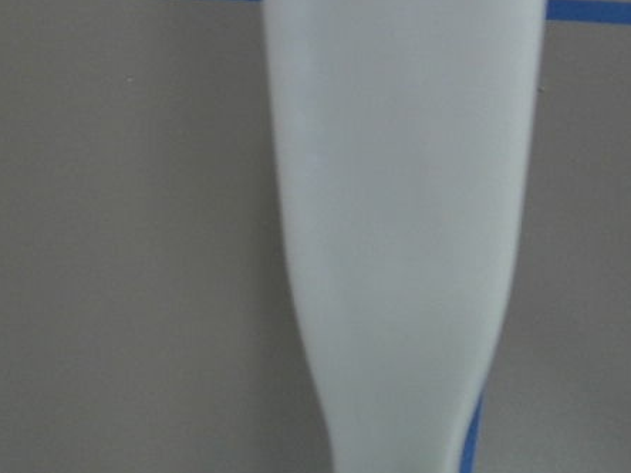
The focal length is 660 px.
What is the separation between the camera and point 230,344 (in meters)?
0.368

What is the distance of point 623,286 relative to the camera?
1.076 ft

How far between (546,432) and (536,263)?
0.093 m

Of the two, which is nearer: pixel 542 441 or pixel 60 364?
pixel 542 441

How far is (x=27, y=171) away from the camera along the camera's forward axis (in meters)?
0.366

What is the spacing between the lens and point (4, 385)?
15.74 inches

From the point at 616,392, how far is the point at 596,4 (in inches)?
7.69

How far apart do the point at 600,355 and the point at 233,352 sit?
194mm

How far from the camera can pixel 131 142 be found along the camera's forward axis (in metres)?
0.350

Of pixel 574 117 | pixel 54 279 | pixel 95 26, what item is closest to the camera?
pixel 574 117

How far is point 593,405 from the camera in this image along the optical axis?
0.345m

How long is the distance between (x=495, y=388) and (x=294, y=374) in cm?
10.8

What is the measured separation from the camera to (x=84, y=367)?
1.272ft

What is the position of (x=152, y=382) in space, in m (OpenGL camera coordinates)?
(-0.092, -0.083, -0.381)

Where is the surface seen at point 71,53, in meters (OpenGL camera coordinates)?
(-0.129, 0.097, -0.345)

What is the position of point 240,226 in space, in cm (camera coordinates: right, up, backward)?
(-4.0, 0.5, -35.0)

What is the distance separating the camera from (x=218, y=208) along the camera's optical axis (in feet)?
1.147

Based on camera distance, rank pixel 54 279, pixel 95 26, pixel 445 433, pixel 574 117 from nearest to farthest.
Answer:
pixel 445 433, pixel 574 117, pixel 95 26, pixel 54 279

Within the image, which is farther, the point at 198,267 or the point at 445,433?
the point at 198,267

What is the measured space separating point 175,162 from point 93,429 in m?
0.168

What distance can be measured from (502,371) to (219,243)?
0.164m

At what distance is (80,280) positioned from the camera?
37.6 cm
